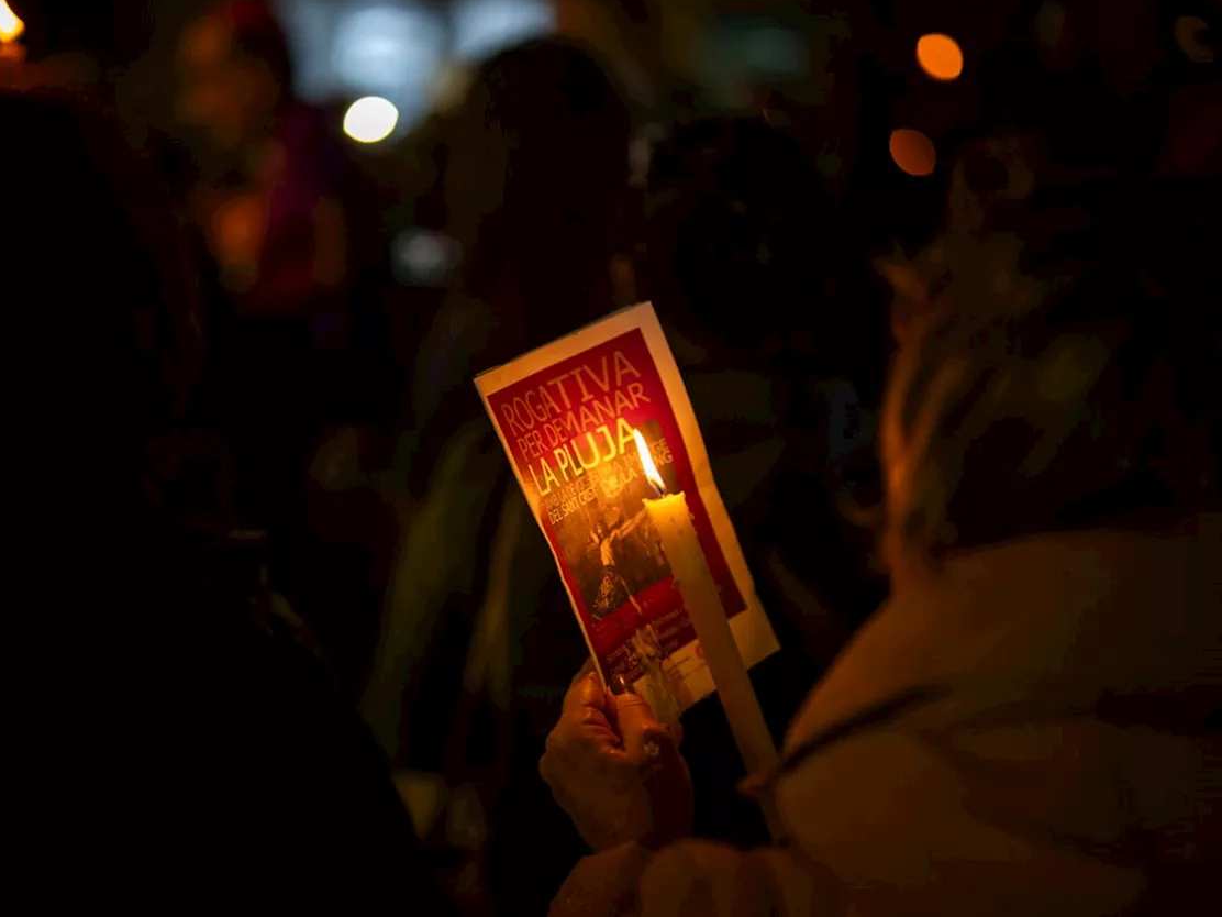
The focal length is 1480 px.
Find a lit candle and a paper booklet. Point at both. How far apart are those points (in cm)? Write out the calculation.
Lit candle: pixel (709, 620), depth ≈ 72.1 cm
Paper booklet: pixel (608, 492), depth ≈ 77.3 cm
Gap in the image plane ≈ 7.6 cm
Depth gap = 77.3 - 72.1 = 5.2 cm
Straight-line distance = sqrt(gap in the image plane^2 + depth gap^2) = sqrt(7.6^2 + 5.2^2) = 9.2 cm
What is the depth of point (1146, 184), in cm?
85.3
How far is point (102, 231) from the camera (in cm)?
61.8
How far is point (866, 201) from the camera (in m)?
0.89
